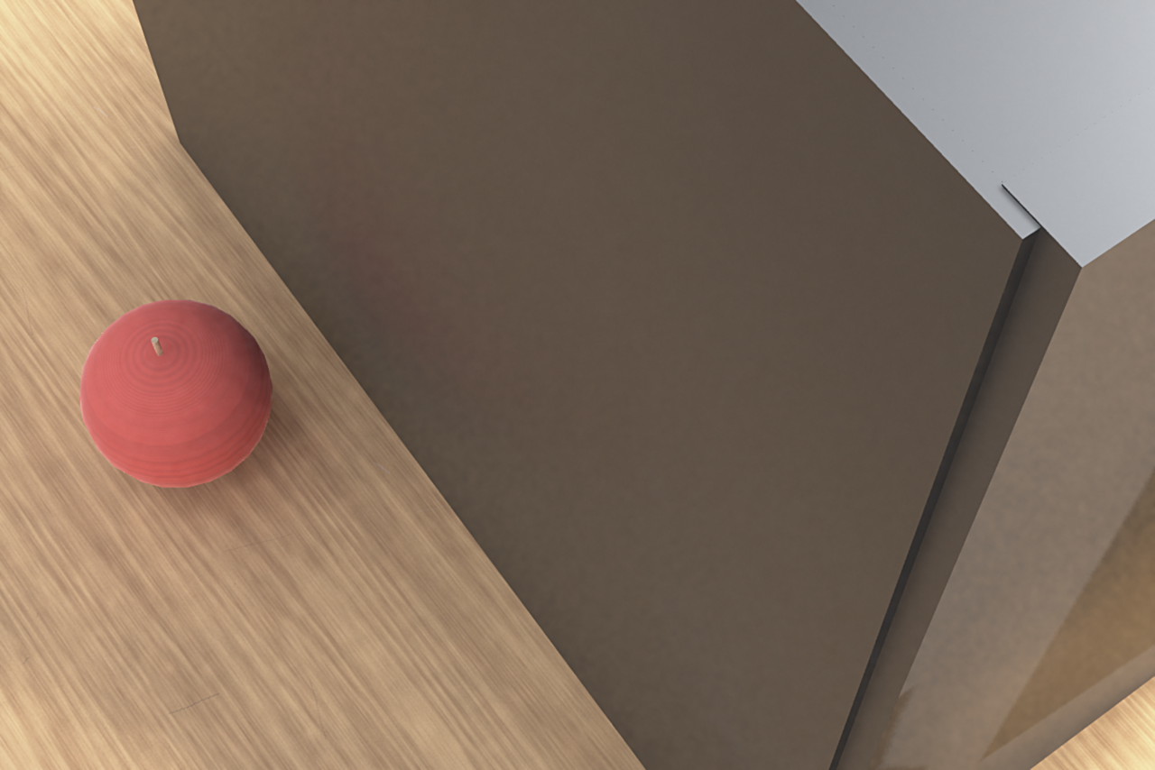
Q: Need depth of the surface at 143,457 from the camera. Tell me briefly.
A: Maybe 75.4 cm.
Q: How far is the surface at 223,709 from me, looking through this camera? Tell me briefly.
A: Maybe 75.8 cm.
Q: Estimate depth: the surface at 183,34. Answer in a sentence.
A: The surface at 183,34 sits about 73.4 cm away.
